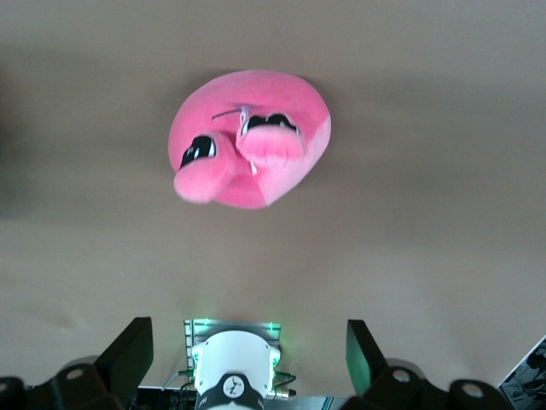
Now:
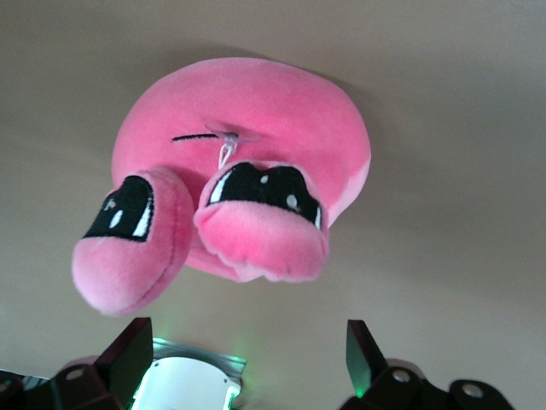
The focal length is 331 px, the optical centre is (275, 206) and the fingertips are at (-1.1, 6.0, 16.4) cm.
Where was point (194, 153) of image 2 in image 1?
[226, 122]
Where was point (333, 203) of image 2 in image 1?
[309, 141]
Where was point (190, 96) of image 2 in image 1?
[216, 94]
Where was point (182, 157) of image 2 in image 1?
[219, 125]
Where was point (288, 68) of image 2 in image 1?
[267, 72]
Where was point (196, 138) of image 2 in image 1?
[225, 114]
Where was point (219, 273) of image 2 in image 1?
[251, 199]
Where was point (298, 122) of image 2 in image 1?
[279, 96]
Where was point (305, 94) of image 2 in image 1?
[280, 82]
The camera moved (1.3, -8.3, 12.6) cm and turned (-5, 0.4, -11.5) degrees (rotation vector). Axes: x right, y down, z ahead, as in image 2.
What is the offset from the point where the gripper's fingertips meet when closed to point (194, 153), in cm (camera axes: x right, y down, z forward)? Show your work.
In image 1: (226, 122)
Lens distortion: small
Without the rotation = (226, 122) rotated by (5, -0.4, 11.5) degrees = (243, 82)
Parallax in y = 82 - 153 = -71 px
Pixels from centre = 82 - 206 = -124 px
Depth = (focal length * move down - pixels from centre * move ahead) / parallax = (331 * (-8.3) - (-124) * 12.6) / (-71) = (-2747.3 - (-1562.4)) / (-71) = -1184.9 / (-71) = 16.7 cm
Right of the camera = (x - centre x) * depth / focal length = (194 - 275) * 16.7 / 331 = -4.1 cm
Down from the camera = (y - centre y) * depth / focal length = (153 - 206) * 16.7 / 331 = -2.7 cm
Offset = (right, down, depth) - fingertips = (-4.1, -2.7, 16.7) - (-1.1, 6.0, 16.4) = (-3.0, -8.7, 0.3) cm
Between the fingers? no
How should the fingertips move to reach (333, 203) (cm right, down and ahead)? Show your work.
In image 1: (309, 141)
Lens distortion: small
Without the rotation = (309, 141) rotated by (5, -0.4, 11.5) degrees = (323, 119)
Parallax in y = 119 - 203 = -84 px
Pixels from centre = 119 - 206 = -87 px
Depth = (focal length * move down - pixels from centre * move ahead) / parallax = (331 * (-8.3) - (-87) * 12.6) / (-84) = (-2747.3 - (-1096.2)) / (-84) = -1651.1 / (-84) = 19.7 cm
Right of the camera = (x - centre x) * depth / focal length = (333 - 275) * 19.7 / 331 = 3.5 cm
Down from the camera = (y - centre y) * depth / focal length = (203 - 206) * 19.7 / 331 = -0.2 cm
Offset = (right, down, depth) - fingertips = (3.5, -0.2, 19.7) - (-1.1, 6.0, 16.4) = (4.6, -6.2, 3.3) cm
Between the fingers? no
